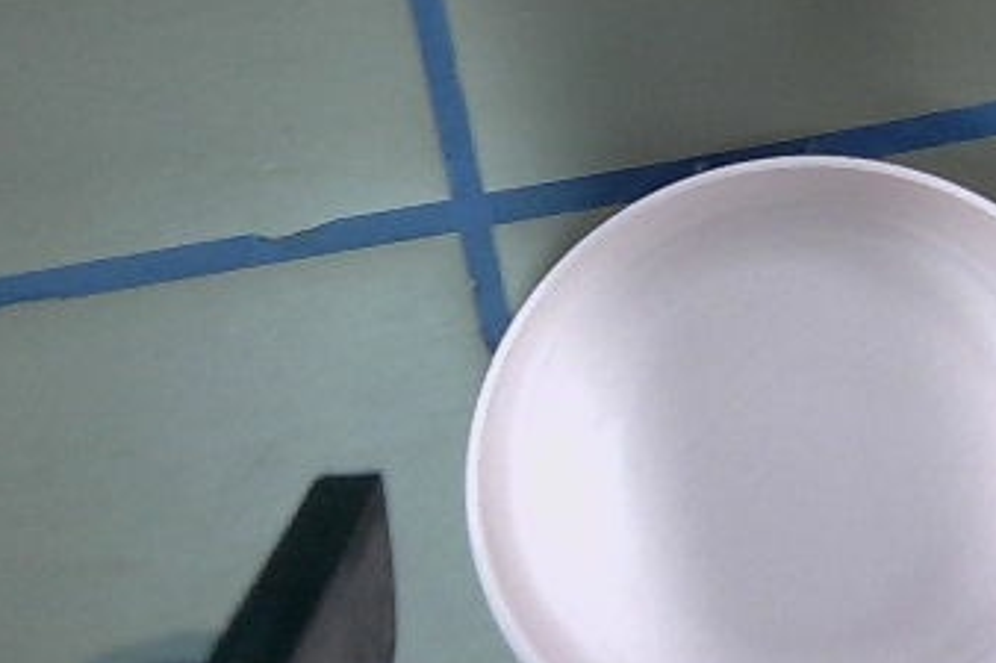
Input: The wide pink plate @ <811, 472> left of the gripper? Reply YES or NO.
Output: NO
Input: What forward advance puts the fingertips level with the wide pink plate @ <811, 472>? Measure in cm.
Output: 23.7 centimeters
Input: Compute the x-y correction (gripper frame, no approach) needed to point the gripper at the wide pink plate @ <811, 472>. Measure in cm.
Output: right by 1.6 centimeters, down by 10.2 centimeters
